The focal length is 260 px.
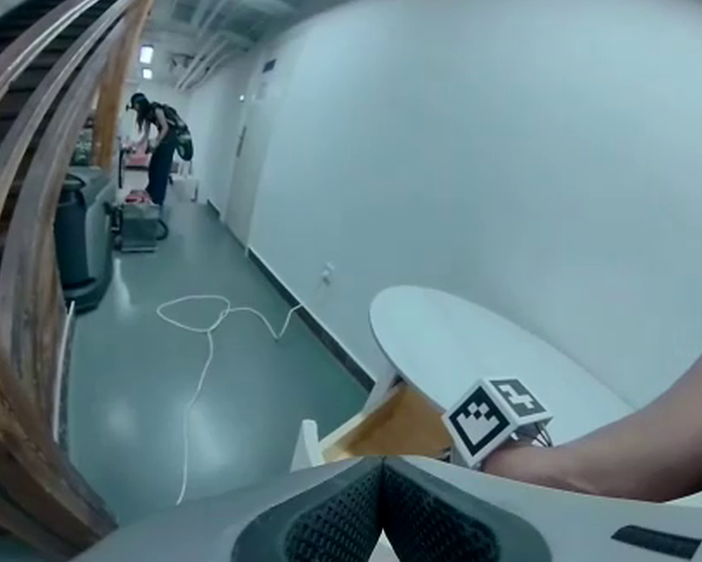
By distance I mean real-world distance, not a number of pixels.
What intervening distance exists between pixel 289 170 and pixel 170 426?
5.714 feet

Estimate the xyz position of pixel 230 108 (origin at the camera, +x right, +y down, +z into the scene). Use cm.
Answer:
(-159.3, -232.6, 314.4)

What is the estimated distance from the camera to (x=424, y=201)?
1071mm

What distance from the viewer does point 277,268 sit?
201.5cm

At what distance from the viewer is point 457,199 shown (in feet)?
3.154

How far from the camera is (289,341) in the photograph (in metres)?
1.508

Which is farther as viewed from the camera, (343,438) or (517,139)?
(517,139)

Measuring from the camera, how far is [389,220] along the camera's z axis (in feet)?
3.968

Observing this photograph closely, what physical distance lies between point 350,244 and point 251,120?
7.017ft

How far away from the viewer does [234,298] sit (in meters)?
1.744

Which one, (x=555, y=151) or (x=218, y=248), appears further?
(x=218, y=248)

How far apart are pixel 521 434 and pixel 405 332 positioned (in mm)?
289

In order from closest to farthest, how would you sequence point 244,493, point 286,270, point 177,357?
point 244,493 → point 177,357 → point 286,270

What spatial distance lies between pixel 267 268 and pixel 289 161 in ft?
2.786

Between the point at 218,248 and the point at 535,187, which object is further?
the point at 218,248

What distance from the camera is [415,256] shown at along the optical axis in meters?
1.102

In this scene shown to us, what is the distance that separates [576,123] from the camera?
63.1cm

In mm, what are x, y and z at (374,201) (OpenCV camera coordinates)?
(110, -391, 1278)

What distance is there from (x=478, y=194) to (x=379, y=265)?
54.2 centimetres

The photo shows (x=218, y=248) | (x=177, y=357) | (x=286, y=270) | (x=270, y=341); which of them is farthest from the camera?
(x=218, y=248)

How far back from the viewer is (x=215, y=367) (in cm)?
115.6

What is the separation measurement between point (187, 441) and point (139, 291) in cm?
116.8

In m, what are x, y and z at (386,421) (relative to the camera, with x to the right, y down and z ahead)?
(0.078, 0.319, 0.536)
